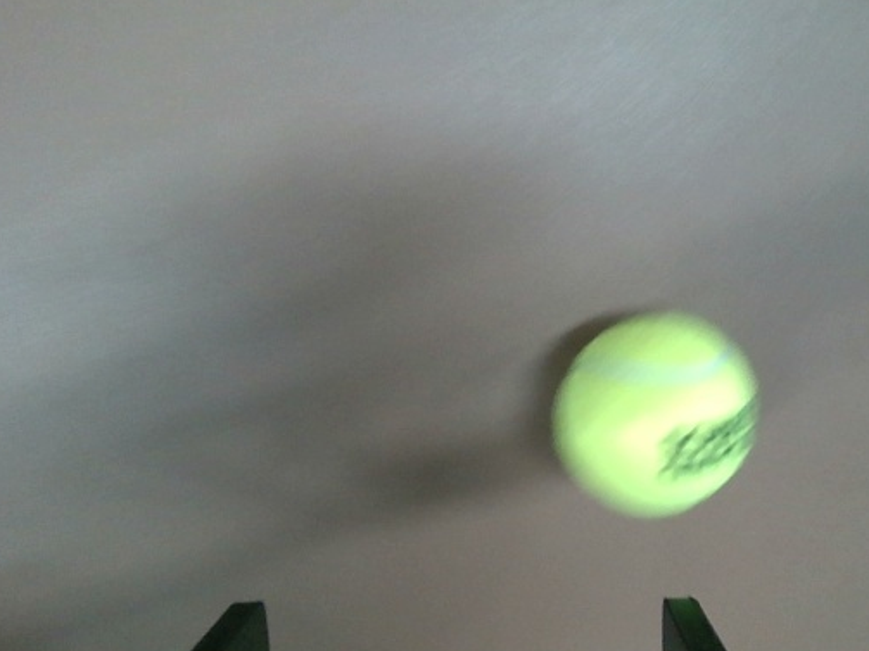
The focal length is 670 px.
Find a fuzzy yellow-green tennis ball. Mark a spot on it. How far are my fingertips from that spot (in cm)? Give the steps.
Where the fingertips would meet: at (466, 612), depth ≈ 16.4 cm
Fuzzy yellow-green tennis ball: at (653, 413), depth ≈ 21.3 cm
Forward = object depth - fingertip depth = 21.3 - 16.4 = 4.9 cm
Right of the fingertips ≈ 5.6 cm
Down from the fingertips ≈ -4.6 cm
Distance = sqrt(forward^2 + right^2 + down^2) = sqrt(4.9^2 + 5.6^2 + (-4.6)^2) = 8.7 cm
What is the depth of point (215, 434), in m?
0.27
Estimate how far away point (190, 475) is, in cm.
27.9
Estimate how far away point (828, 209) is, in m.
0.25
